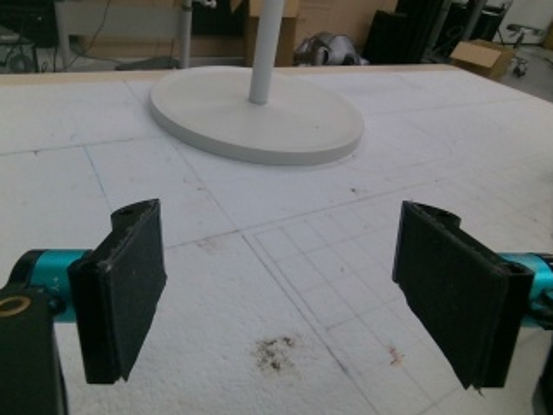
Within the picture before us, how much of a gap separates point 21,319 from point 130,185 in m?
0.196

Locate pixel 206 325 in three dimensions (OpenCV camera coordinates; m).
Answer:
(-0.032, 0.054, 0.170)

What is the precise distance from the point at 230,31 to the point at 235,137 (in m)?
2.611

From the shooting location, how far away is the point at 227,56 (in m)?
2.694

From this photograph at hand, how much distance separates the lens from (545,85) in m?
3.478

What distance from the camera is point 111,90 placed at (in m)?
0.359

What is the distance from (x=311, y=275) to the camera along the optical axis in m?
0.210

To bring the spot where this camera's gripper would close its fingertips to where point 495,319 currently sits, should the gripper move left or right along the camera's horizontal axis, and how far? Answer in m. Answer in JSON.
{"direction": "right", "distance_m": 0.040}

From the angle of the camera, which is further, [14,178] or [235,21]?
[235,21]

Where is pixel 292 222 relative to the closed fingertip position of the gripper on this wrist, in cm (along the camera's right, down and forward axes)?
(1.0, 0.2, 13.0)

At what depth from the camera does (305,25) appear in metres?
2.872

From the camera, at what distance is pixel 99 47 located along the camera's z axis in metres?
2.180

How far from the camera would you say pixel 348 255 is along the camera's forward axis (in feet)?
0.751

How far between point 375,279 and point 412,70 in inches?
20.74

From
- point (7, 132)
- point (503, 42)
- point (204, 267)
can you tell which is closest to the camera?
point (204, 267)

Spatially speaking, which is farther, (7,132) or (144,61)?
(144,61)

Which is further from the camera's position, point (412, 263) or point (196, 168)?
point (196, 168)

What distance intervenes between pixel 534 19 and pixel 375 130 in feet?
15.225

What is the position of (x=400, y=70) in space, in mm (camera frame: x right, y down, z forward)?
(196, -221, 619)

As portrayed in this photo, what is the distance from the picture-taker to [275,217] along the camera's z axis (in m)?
0.245

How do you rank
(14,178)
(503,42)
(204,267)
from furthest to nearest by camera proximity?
(503,42), (14,178), (204,267)

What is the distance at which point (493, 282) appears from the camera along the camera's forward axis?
71mm

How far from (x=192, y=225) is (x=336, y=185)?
0.395 feet

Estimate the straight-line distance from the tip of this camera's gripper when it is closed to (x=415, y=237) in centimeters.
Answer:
3.9

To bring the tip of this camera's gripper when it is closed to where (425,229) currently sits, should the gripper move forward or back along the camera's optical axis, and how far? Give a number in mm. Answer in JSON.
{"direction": "back", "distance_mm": 19}

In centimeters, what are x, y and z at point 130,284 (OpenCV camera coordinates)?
(-3.1, 1.6, 7.8)

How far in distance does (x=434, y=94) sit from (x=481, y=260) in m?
0.525
